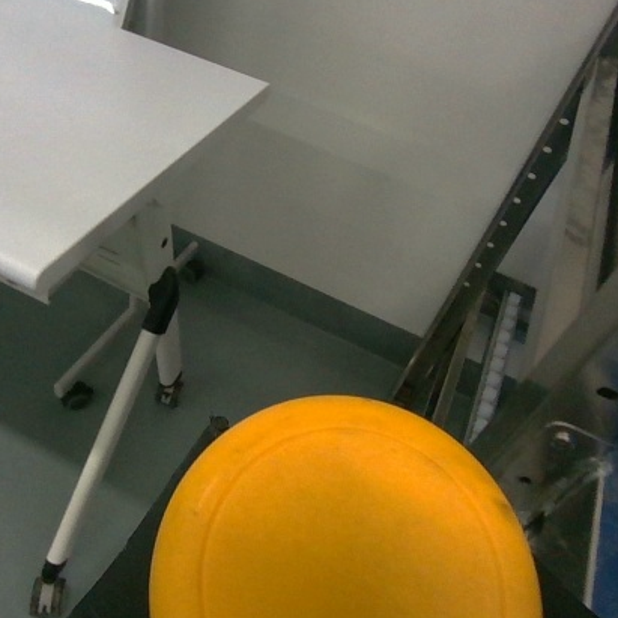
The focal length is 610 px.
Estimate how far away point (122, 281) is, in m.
1.003
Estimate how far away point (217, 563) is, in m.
0.061
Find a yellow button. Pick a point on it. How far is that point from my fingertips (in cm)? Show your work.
Where the fingertips would meet: pixel (302, 443), depth ≈ 10.1 cm
Yellow button: pixel (346, 530), depth ≈ 6.2 cm
Forward = object depth - fingertip depth = 6.2 - 10.1 = -3.9 cm
Right of the fingertips ≈ 0.1 cm
Down from the fingertips ≈ 0.0 cm
Straight-line distance = √(forward² + right² + down²) = √((-3.9)² + 0.1² + 0.0²) = 3.9 cm
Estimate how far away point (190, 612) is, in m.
0.062
